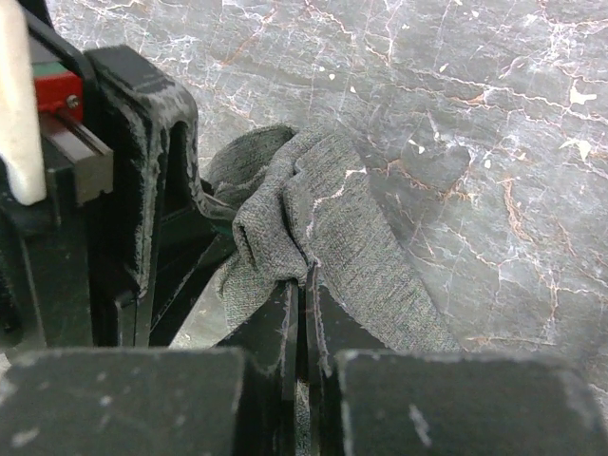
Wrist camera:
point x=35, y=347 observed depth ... 8.6 centimetres
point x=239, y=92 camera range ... 22.4 centimetres
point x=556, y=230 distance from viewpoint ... 18.2 centimetres
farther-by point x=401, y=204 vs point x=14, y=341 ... 11.3 centimetres
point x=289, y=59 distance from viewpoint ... 22.1 centimetres
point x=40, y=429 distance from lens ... 3.1 centimetres
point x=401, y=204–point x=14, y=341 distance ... 15.9 centimetres
